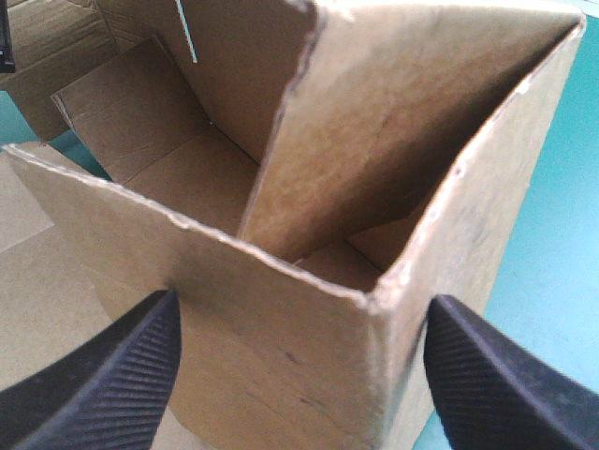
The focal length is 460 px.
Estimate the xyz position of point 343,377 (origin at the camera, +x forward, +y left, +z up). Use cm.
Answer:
(10.4, -1.0, -3.9)

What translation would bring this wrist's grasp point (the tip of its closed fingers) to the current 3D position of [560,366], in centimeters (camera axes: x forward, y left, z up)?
(13.6, -14.4, -5.8)

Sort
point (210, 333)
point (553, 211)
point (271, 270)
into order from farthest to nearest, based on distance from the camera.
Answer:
1. point (553, 211)
2. point (210, 333)
3. point (271, 270)

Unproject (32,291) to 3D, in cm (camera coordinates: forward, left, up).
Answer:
(32.9, 18.8, -6.2)

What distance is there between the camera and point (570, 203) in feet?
1.111

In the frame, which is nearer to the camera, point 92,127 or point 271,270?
point 271,270

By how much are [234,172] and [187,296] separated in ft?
0.713

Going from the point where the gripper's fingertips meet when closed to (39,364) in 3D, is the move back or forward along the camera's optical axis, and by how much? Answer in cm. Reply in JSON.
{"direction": "forward", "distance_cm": 16.8}

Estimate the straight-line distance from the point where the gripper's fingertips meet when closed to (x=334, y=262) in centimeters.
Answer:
16.5

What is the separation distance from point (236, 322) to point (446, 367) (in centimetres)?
5.2

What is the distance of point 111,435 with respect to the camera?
8.2cm

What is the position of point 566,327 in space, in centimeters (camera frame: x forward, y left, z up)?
(27.4, -15.7, -7.3)

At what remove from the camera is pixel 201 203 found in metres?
0.325

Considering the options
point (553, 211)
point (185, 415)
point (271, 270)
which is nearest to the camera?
point (271, 270)

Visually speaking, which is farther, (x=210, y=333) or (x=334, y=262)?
(x=334, y=262)

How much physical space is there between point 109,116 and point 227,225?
0.364 ft

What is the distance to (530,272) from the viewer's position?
11.87 inches

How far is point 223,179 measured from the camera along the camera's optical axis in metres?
0.336

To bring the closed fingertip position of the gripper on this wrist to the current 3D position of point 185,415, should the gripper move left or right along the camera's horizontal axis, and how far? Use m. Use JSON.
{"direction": "left", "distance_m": 0.060}

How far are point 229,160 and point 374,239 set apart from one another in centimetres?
13.1

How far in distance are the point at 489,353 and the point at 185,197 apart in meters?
0.267

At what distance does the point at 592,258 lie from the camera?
1.002 feet

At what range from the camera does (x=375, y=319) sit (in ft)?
0.274

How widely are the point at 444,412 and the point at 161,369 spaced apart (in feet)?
0.218

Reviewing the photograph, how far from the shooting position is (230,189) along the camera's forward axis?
0.330m

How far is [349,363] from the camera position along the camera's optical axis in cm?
9.8

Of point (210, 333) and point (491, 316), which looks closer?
point (210, 333)
